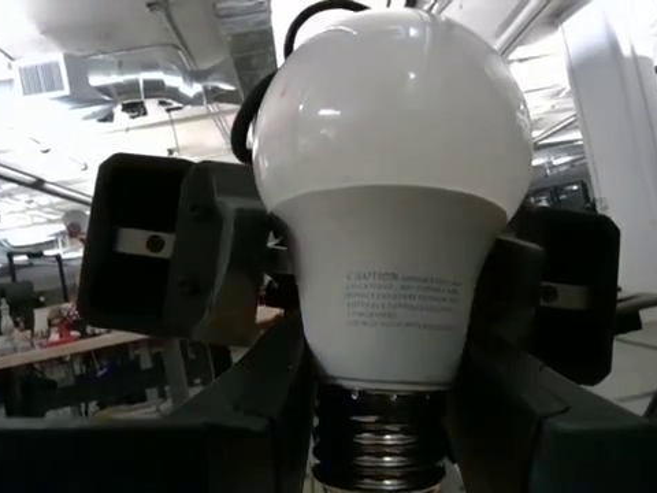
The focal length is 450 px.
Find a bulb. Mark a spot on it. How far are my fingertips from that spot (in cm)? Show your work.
Where the fingertips would meet: pixel (376, 328), depth: about 11.0 cm
Bulb: pixel (393, 151), depth: about 7.8 cm
Ahead = object depth - fingertip depth = 7.8 - 11.0 = -3.2 cm
Right of the fingertips: about 0.0 cm
Down from the fingertips: about -3.7 cm
Total distance = sqrt(ahead^2 + right^2 + down^2) = sqrt((-3.2)^2 + 0.0^2 + (-3.7)^2) = 4.9 cm
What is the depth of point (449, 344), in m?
0.08
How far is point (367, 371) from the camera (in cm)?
8.0
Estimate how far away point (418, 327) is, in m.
0.08
